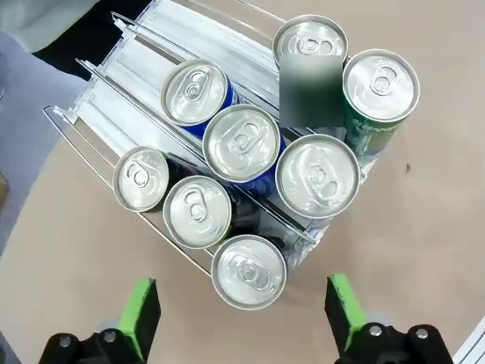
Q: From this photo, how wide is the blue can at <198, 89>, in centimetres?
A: Looks like 5.0 cm.
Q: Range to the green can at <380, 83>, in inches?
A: Estimated at 7.2 in.
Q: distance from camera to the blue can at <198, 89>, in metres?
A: Around 0.214 m.
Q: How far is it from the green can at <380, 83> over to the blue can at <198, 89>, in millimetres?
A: Around 124 mm, point to point.
